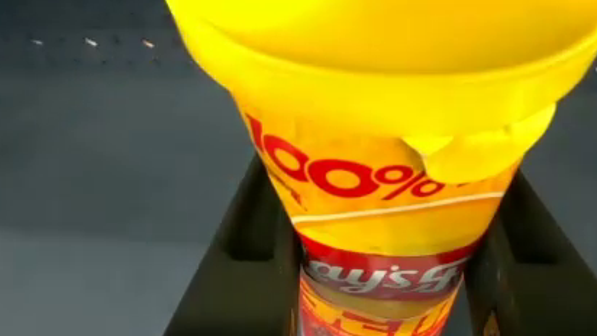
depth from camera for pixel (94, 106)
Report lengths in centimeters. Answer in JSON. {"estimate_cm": 39.1}
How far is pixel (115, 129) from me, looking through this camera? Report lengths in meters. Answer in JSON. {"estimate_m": 0.373}
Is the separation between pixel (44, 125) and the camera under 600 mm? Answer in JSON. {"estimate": true}
